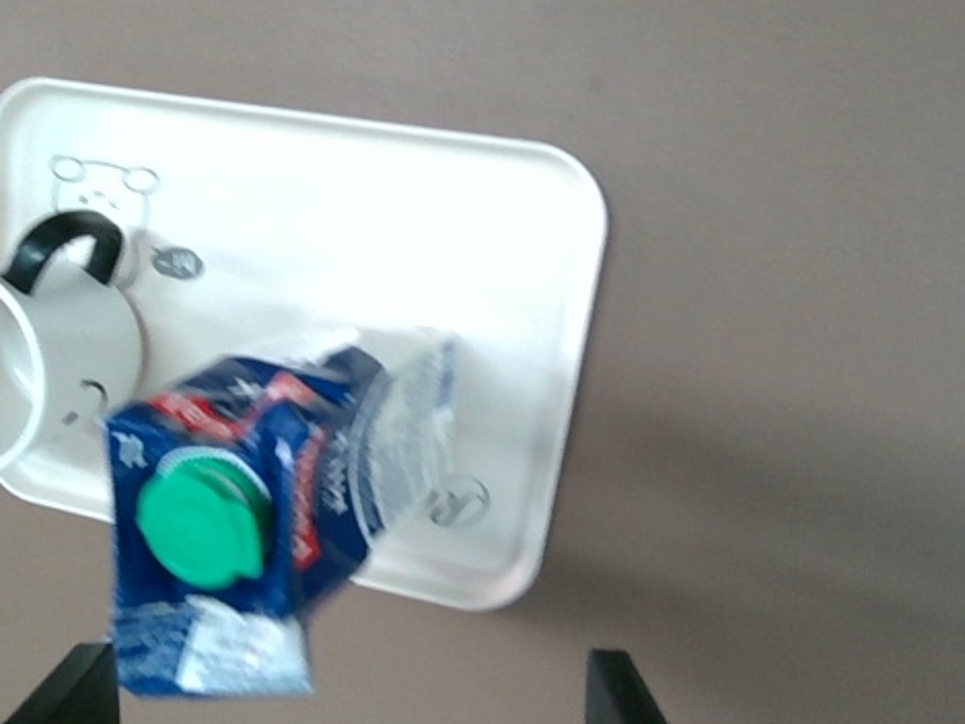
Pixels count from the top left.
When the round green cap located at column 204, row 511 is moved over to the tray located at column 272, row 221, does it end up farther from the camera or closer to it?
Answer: farther
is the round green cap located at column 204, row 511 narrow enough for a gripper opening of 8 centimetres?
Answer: Yep
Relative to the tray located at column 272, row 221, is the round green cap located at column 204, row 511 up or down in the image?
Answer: down
